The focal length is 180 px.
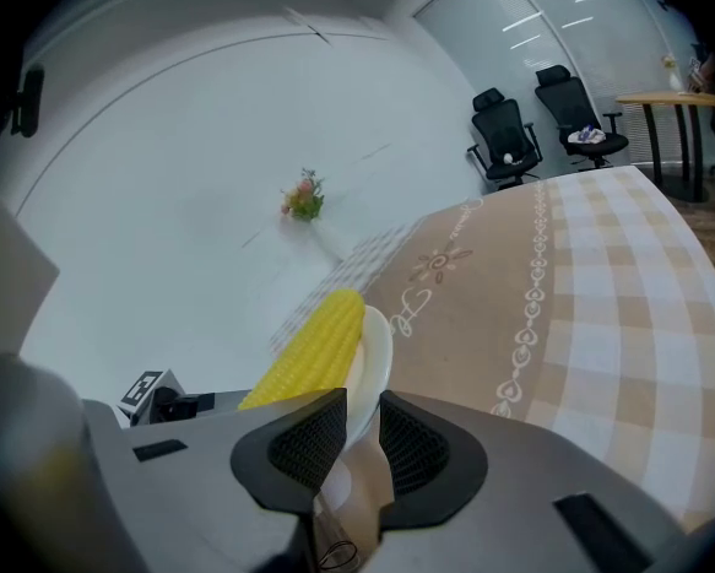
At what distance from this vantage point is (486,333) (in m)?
0.153

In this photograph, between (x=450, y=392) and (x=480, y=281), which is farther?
(x=480, y=281)

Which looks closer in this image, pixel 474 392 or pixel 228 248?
pixel 474 392

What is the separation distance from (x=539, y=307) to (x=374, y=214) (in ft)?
2.855

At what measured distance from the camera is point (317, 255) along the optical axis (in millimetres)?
759

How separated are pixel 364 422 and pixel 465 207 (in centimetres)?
48.1

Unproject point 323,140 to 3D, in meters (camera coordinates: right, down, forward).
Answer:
(-0.170, -0.700, 0.766)

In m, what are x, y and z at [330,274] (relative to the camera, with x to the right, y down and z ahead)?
(-0.111, -0.051, 0.762)

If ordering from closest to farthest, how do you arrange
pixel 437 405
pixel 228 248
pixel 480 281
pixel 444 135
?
pixel 437 405
pixel 480 281
pixel 228 248
pixel 444 135

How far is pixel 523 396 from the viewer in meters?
0.092

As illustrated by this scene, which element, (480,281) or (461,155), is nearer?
(480,281)

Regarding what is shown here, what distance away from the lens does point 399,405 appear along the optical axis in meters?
0.082

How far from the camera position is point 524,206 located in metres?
0.243

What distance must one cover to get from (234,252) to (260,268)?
110mm

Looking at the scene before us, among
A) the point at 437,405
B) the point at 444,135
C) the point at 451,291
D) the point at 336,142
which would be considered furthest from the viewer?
the point at 444,135

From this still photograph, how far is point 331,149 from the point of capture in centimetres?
78.9

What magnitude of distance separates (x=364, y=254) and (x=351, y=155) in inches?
23.36

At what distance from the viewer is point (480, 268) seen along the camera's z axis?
0.223m

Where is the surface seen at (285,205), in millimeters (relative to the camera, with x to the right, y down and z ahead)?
(-273, -305, 654)

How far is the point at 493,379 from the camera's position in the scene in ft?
0.387

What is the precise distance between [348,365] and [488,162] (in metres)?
2.474

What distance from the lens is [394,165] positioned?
3.221ft

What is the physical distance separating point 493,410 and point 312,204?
2.358 feet
